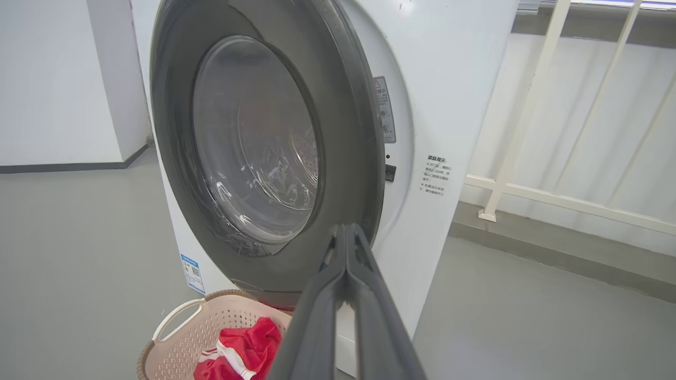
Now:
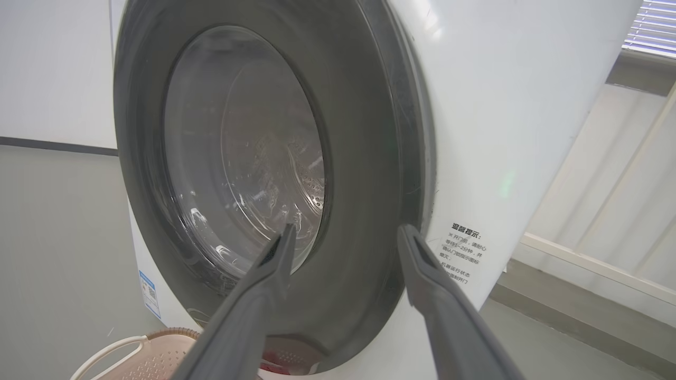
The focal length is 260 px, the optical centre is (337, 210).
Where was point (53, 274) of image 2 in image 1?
[100, 274]
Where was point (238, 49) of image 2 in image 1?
[258, 56]
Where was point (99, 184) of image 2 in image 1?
[118, 197]
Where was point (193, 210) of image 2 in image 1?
[230, 189]
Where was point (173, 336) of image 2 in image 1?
[225, 297]
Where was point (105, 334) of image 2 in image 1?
[160, 314]
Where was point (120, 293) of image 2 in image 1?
[163, 281]
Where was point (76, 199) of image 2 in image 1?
[102, 211]
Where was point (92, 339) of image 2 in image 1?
[149, 318]
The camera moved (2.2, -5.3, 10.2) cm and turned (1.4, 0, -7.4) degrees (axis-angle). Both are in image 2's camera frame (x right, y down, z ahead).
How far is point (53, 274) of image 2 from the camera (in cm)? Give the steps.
In image 1: (100, 274)
Lens distortion: too large to triangulate
Depth by eye ≈ 66.1 cm
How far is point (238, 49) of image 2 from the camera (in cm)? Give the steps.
In image 1: (258, 56)
Lens distortion: small
Corrected for the turn = (258, 56) rotated by (-1.4, 0, 7.4) degrees = (279, 56)
Shift in x = 279 - 238 = 41 px
Pixels from centre = 279 - 337 = -58 px
Depth = (focal length * move right - pixels from centre * move ahead) / shift = (260 * 2.2 - (-58) * 10.2) / 41 = (572 - (-591.6)) / 41 = 1163.6 / 41 = 28.4 cm
